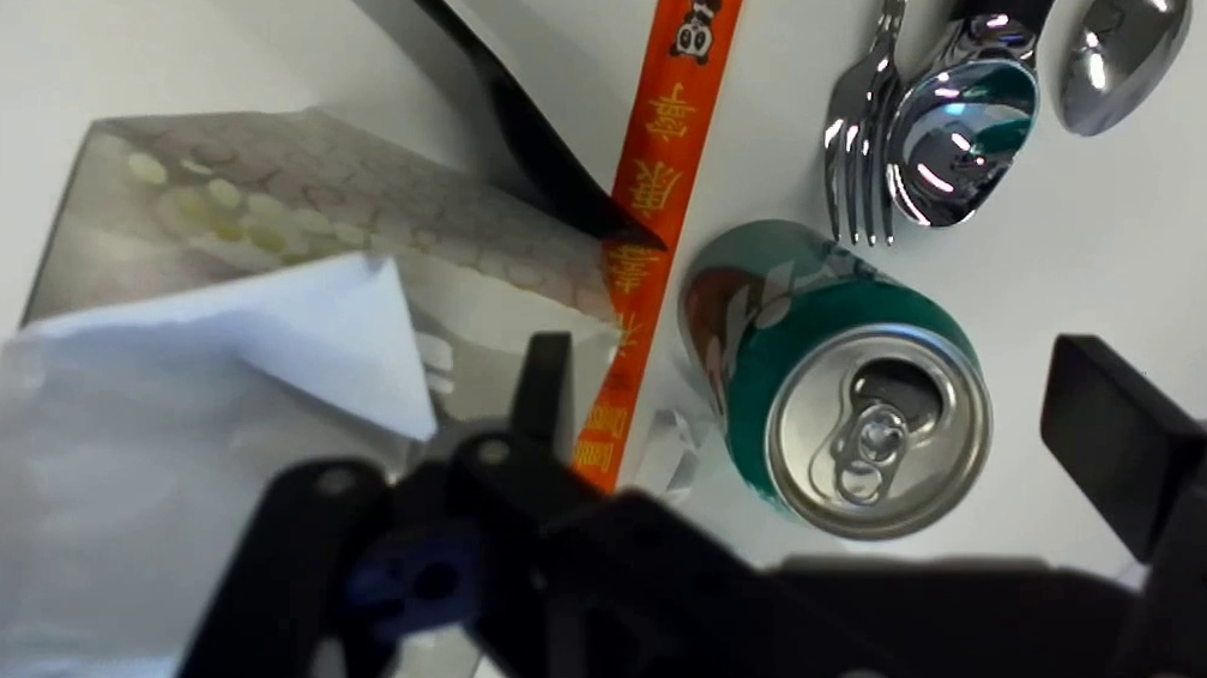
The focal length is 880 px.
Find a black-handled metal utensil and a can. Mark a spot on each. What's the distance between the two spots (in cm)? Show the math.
Black-handled metal utensil: pixel (967, 106), depth ≈ 28.9 cm
Can: pixel (834, 355), depth ≈ 20.6 cm
Difference in the image plane ≈ 9.6 cm
Depth difference = 28.9 - 20.6 = 8.3 cm
Straight-line distance = sqrt(difference in the image plane^2 + depth difference^2) = sqrt(9.6^2 + 8.3^2) = 12.7 cm
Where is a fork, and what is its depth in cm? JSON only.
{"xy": [867, 91], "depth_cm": 31.0}
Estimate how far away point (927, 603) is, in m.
0.091
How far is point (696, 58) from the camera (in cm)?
30.9
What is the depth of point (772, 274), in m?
0.247
